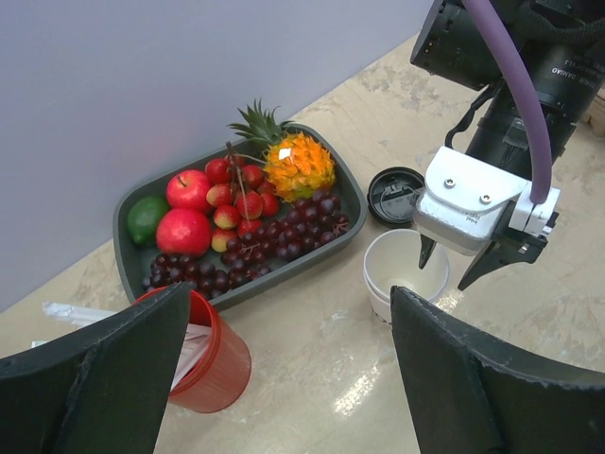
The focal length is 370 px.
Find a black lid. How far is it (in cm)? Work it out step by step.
Location: (393, 188)
Opposite edges: (383, 224), (403, 167)
Span in pixels = √((403 − 383)² + (224 − 167)²) = 60 px
True span ≈ 9.7 cm
Depth = focal length × true span ÷ span in pixels = 370 × 9.7 ÷ 60 = 59.8 cm
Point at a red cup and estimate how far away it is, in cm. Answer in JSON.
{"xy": [217, 380], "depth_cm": 38.5}
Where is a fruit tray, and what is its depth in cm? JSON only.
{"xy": [133, 260], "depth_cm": 54.6}
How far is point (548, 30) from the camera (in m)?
0.213
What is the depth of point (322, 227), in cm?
52.5
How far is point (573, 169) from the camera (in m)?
0.583
